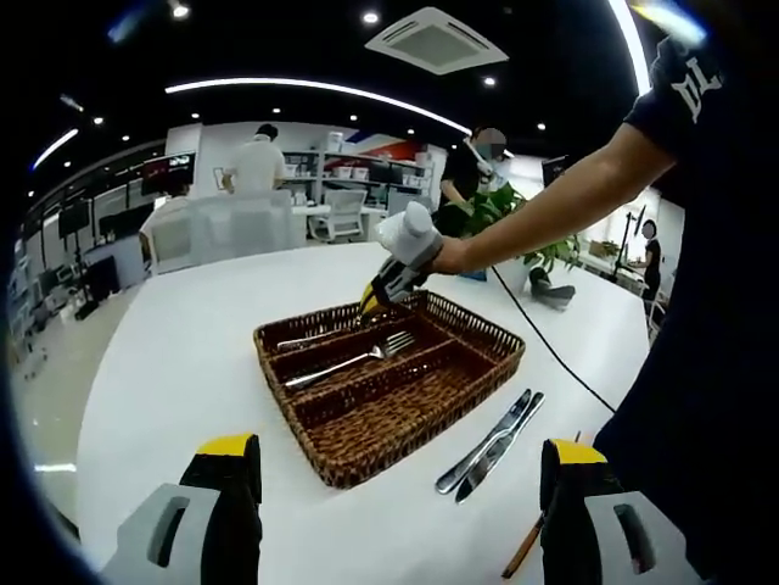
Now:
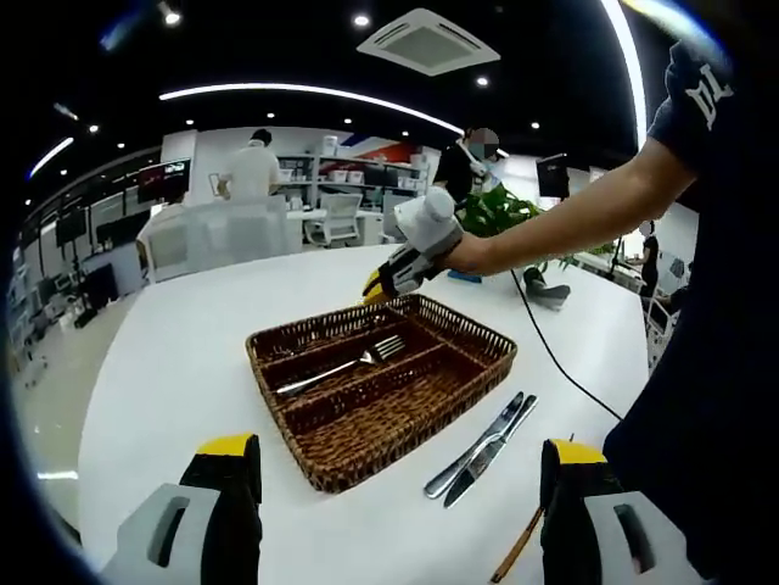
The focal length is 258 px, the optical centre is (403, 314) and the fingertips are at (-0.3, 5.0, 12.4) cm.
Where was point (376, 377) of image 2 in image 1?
[387, 371]
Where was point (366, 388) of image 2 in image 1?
[377, 382]
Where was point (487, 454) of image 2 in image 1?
[496, 450]
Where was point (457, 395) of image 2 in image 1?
[468, 390]
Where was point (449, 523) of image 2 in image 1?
[459, 519]
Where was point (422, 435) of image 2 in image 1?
[434, 430]
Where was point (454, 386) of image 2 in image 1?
[464, 382]
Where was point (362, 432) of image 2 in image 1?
[371, 426]
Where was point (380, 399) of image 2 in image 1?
[390, 393]
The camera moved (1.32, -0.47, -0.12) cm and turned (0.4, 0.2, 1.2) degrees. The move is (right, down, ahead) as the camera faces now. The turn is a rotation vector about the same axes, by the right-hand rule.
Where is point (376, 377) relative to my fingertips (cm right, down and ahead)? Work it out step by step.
In image 1: (387, 371)
Lens distortion: small
Without the rotation = (387, 371) rotated by (-0.4, -0.2, -1.2) degrees = (387, 373)
Shift in x = 387 - 376 = 11 px
Pixels from centre = 387 - 403 = -16 px
Depth = (focal length * move right - pixels from centre * move ahead) / shift = (258 * 1.32 - (-16) * (-0.12)) / 11 = (340.56 - 1.92) / 11 = 338.64 / 11 = 30.8 cm
Right of the camera = (x - centre x) * depth / focal length = (376 - 403) * 30.8 / 258 = -3.2 cm
Down from the camera = (y - centre y) * depth / focal length = (377 - 314) * 30.8 / 258 = 7.5 cm
Offset = (right, down, depth) - fingertips = (-3.2, 7.5, 30.8) - (-0.3, 5.0, 12.4) = (-2.9, 2.5, 18.4) cm
Would closing now pinch that exact spot? no
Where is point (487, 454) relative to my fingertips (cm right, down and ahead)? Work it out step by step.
In image 1: (496, 450)
Lens distortion: too large to triangulate
Estimated depth: about 25.1 cm
Right of the camera: about 9.5 cm
Down from the camera: about 15.9 cm
Offset = (right, down, depth) - fingertips = (9.5, 15.9, 25.1) - (-0.3, 5.0, 12.4) = (9.8, 10.9, 12.7) cm
Would closing now pinch that exact spot? no
